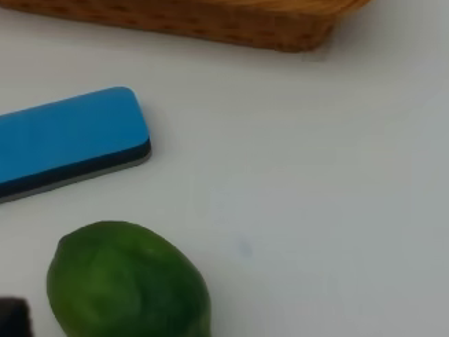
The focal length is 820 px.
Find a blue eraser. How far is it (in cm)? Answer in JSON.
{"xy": [44, 147], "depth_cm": 45.9}
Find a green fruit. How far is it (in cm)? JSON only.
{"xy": [129, 301], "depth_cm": 35.5}
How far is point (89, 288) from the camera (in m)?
0.36
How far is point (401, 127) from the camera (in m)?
0.51
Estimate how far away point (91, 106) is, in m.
0.48
